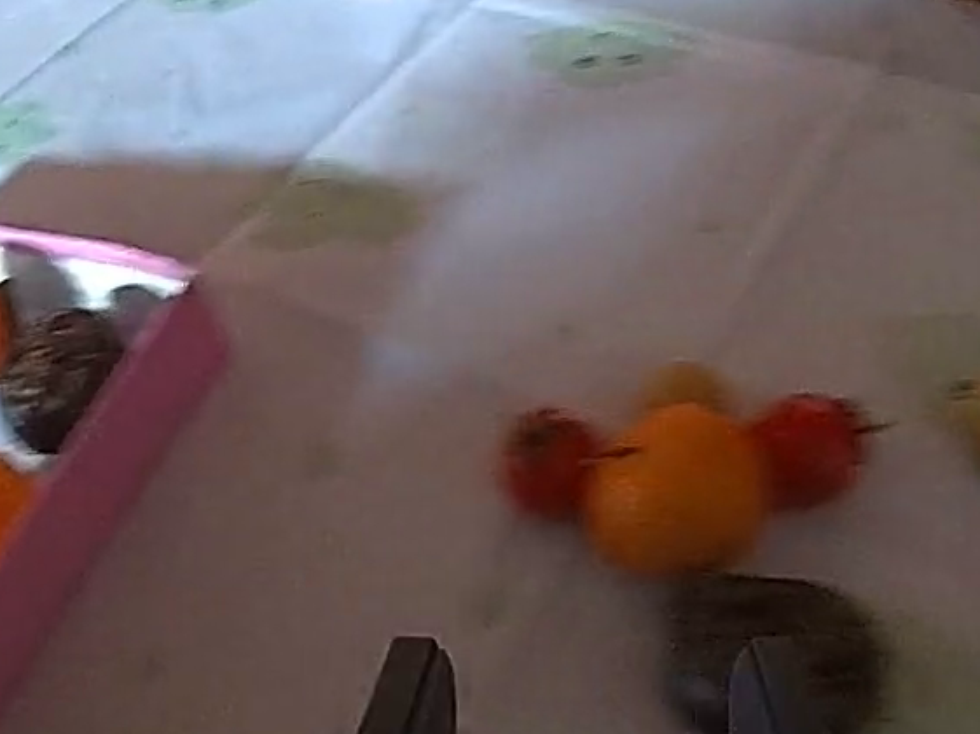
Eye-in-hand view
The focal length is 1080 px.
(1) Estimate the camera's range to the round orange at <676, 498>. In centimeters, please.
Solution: Somewhere near 22.8 centimeters.
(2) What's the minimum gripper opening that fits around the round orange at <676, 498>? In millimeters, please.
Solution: My estimate is 39 millimeters.
